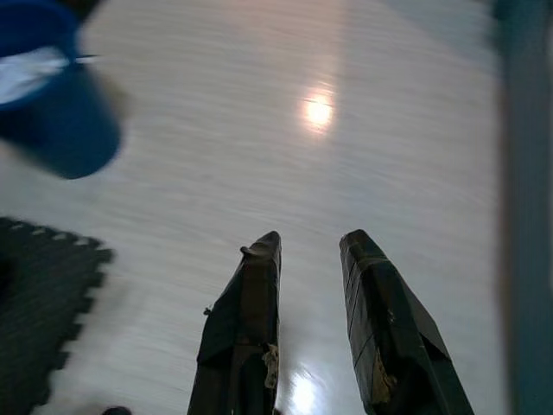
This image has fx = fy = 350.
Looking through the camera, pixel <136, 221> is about 81.9 cm away.
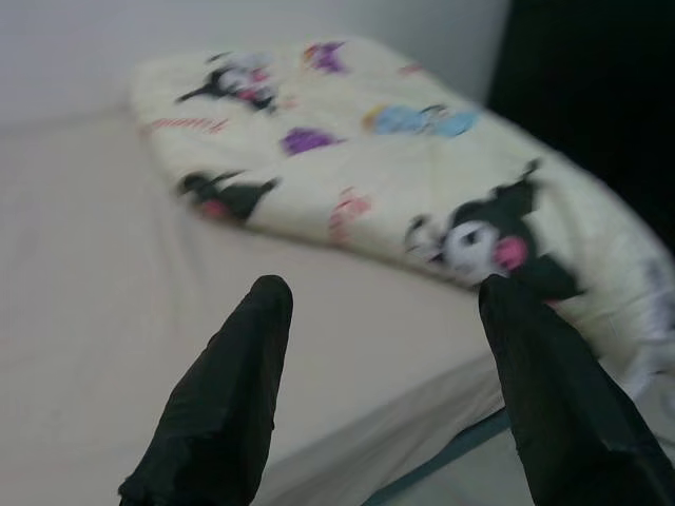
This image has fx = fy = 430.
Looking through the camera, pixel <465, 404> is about 56.1 cm away.
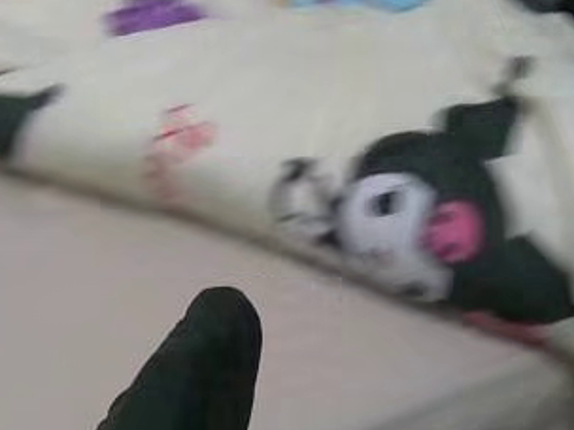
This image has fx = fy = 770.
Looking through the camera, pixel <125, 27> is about 78.3 cm away.
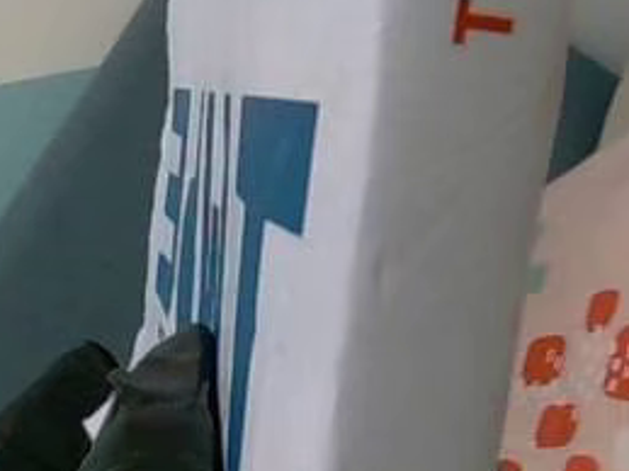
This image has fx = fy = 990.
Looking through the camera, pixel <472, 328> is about 6.2 cm away.
